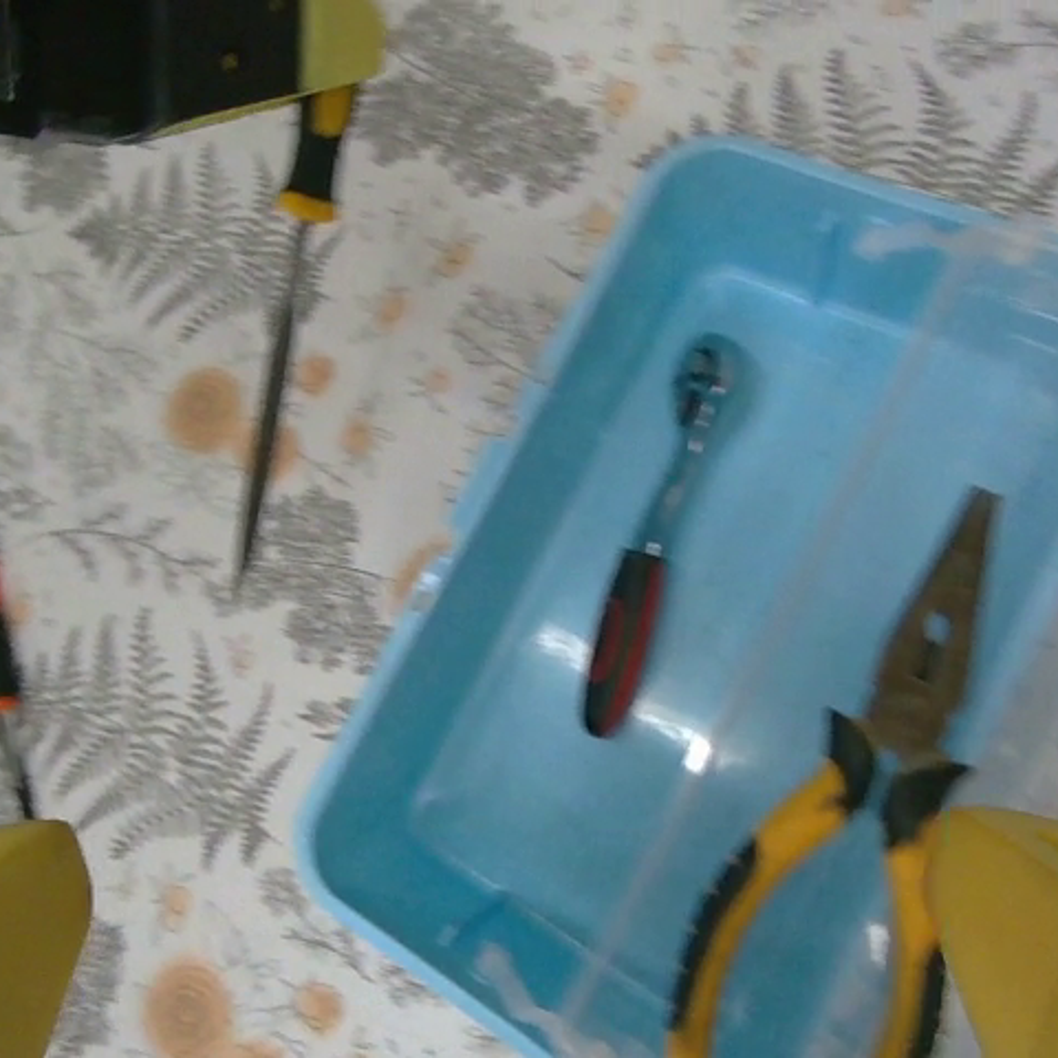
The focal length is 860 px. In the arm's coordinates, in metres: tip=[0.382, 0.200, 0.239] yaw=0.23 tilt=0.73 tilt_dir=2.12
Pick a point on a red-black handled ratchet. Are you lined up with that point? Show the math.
Red-black handled ratchet: pixel (653, 563)
Spot straight below the gripper: (676, 776)
Gap right in the image ≈ -0.002 m
Gap up in the image ≈ 0.071 m
Image right, in the arm's axes = (cos(yaw), sin(yaw)) = (cos(0.23), sin(0.23)) = (0.974, 0.228)
Image up, in the arm's axes = (-sin(yaw), cos(yaw)) = (-0.228, 0.974)
Move = gap right × image right + gap up × image up = -0.002 × (0.974, 0.228) + 0.071 × (-0.228, 0.974) = (-0.018, 0.069) m
Target = tip + move = (0.382, 0.200) + (-0.018, 0.069) = (0.364, 0.269) m
Distance to move = √((-0.018)² + 0.069²) = 0.071 m
Lined up (within 0.02 m)? 0.071 ≥ 0.02, so no
